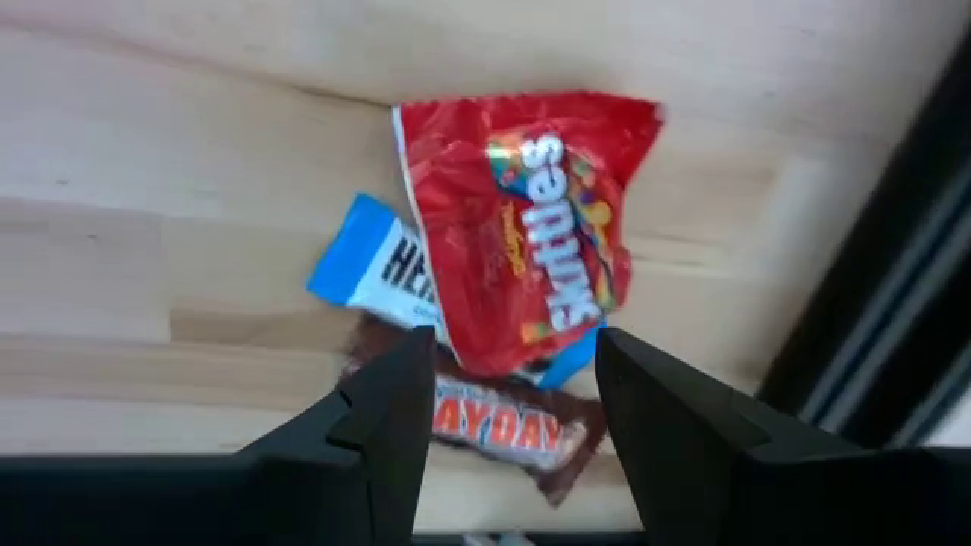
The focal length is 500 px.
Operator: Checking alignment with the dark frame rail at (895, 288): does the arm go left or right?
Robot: Right
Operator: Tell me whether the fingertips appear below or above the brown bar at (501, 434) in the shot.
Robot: Above
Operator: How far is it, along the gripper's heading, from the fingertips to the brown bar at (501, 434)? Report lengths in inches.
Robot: 1.6 in
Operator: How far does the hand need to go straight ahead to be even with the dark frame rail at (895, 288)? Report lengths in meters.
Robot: 0.060 m
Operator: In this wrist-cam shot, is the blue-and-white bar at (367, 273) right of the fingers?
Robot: No
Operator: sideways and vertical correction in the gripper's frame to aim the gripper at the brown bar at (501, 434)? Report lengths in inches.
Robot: Left 0.2 in; down 2.2 in
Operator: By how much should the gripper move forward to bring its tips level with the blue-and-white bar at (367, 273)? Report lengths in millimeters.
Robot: 39 mm
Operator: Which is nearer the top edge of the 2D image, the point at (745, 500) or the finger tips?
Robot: The finger tips
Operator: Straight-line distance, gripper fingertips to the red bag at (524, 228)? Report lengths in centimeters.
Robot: 3.8 cm
